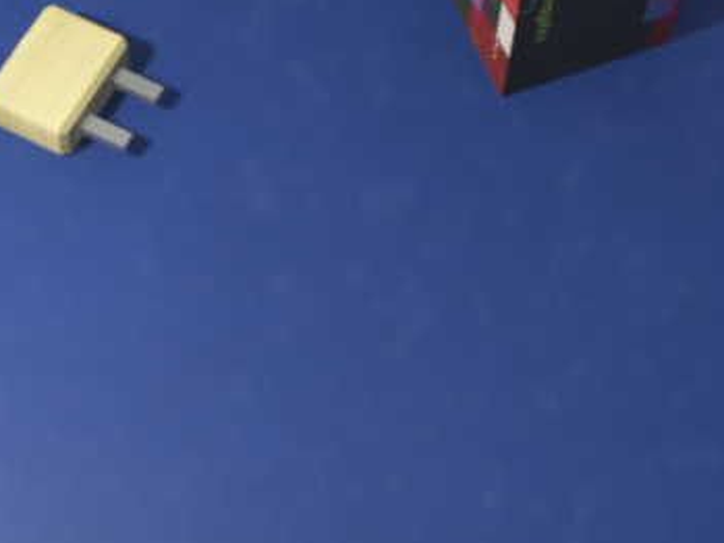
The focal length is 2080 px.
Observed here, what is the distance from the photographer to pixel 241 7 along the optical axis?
0.768 m

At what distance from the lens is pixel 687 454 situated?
69.2cm

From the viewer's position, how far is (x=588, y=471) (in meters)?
0.688

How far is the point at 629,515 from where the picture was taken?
26.81 inches

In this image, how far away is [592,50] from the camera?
74.9 cm

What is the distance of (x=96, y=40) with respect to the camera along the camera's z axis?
29.01 inches
